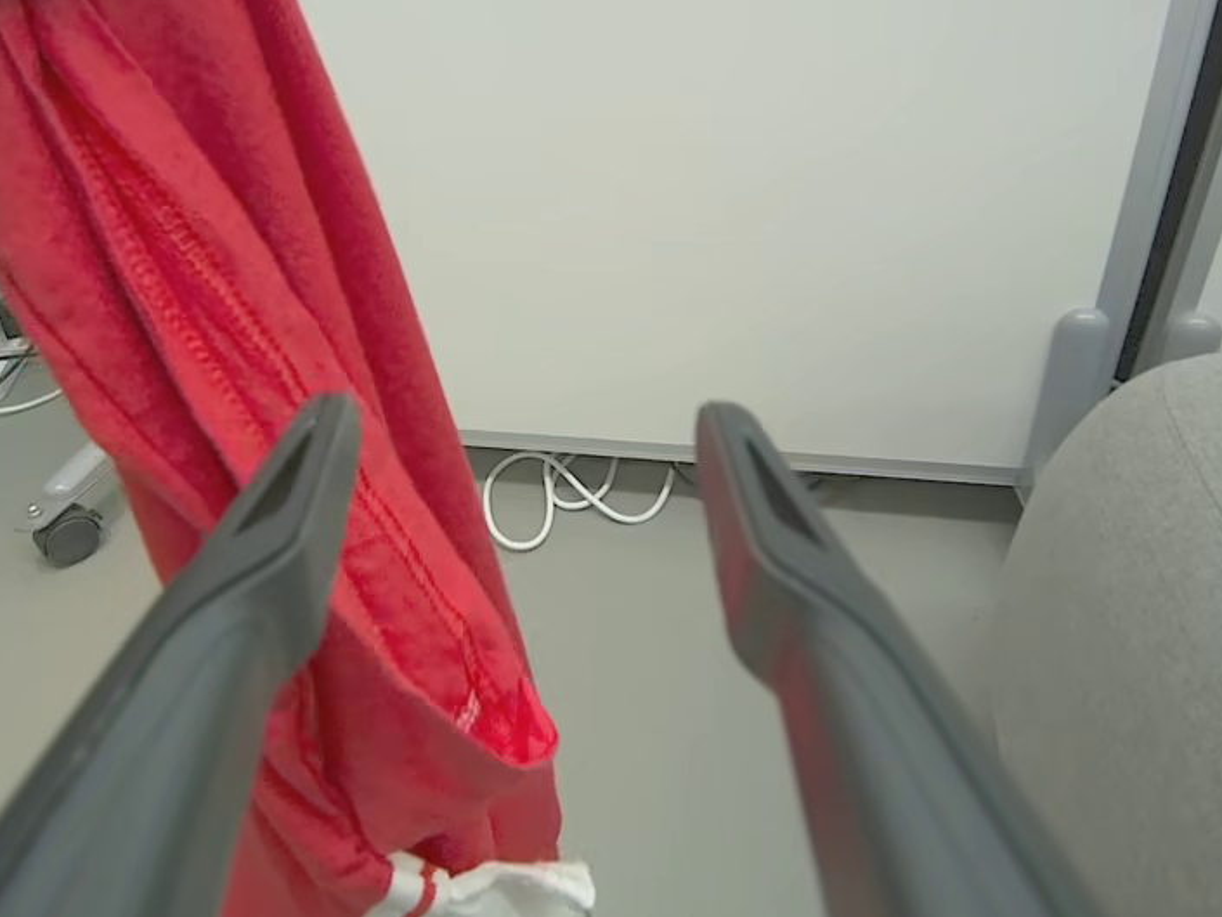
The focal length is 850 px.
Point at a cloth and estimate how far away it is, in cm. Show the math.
Position in the image: (182, 227)
Opposite edges: (81, 421), (417, 322)
Size in pixels = √((417 - 81)² + (421 - 322)²) = 350 px
True size ≈ 6.3 cm
Depth = focal length × true size / size in pixels = 850 × 6.3 / 350 = 15.3 cm
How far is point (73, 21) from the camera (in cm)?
12.9
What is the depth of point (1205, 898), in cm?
24.9
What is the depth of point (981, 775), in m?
0.061
